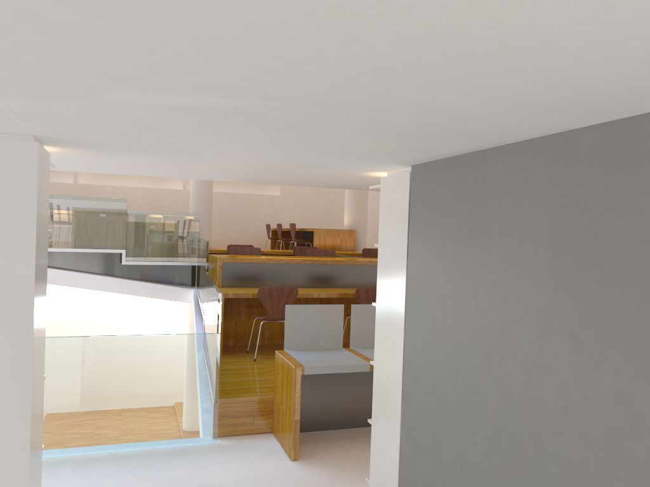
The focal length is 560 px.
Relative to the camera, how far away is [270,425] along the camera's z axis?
4118 millimetres

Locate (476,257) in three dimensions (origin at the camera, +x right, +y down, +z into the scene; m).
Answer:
(0.59, 0.05, 2.21)

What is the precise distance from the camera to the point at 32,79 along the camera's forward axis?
1.37 m

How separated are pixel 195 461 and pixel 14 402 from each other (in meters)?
1.60

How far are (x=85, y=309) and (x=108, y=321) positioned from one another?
539mm

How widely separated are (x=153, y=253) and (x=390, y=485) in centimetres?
655

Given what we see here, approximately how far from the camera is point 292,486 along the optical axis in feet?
10.7

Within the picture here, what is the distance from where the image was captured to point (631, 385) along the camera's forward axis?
1.51 meters

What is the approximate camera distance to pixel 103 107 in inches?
65.6

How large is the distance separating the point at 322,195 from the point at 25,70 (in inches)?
478

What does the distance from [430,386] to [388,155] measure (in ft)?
3.43

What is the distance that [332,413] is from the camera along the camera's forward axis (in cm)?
424

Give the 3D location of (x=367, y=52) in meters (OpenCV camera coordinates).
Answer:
(0.08, -0.37, 1.08)

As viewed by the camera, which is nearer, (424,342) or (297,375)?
(424,342)

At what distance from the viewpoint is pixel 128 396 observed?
3691 millimetres

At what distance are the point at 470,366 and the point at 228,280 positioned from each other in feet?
13.2

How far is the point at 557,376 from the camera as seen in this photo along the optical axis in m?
1.77

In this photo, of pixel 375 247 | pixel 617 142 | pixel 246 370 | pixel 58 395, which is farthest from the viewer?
pixel 375 247

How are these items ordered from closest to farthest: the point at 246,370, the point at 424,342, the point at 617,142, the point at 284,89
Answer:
1. the point at 284,89
2. the point at 617,142
3. the point at 424,342
4. the point at 246,370

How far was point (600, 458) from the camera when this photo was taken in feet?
5.26

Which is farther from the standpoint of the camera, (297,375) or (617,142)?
(297,375)

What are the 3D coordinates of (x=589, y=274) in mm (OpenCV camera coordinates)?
(780, 93, 1662)

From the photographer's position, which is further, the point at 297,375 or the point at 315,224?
the point at 315,224
